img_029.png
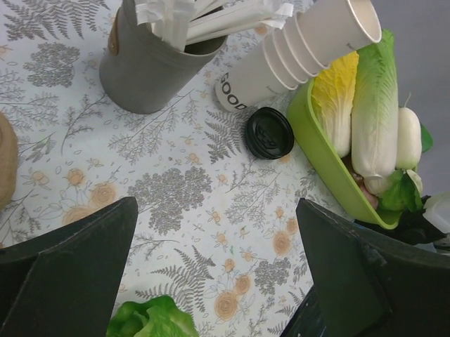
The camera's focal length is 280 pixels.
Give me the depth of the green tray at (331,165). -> 515mm
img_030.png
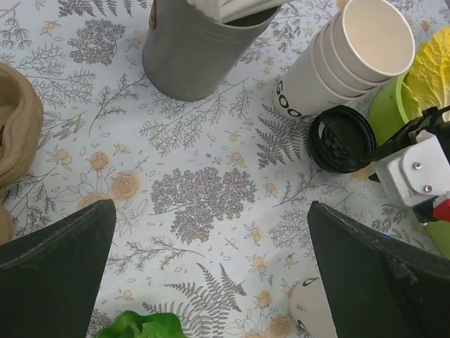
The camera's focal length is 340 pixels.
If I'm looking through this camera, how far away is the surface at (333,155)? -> 450mm
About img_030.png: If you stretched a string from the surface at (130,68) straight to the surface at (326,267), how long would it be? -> 347mm
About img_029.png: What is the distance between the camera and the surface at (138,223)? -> 363mm
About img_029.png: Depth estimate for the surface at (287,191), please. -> 521mm
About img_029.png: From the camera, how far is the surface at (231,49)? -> 510mm
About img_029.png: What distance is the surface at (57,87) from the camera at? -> 339mm
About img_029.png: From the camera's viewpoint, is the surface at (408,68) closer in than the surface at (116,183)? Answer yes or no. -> No
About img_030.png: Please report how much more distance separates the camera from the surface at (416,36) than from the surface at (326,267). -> 465mm
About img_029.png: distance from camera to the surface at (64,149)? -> 331mm
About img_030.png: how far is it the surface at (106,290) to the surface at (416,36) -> 637mm
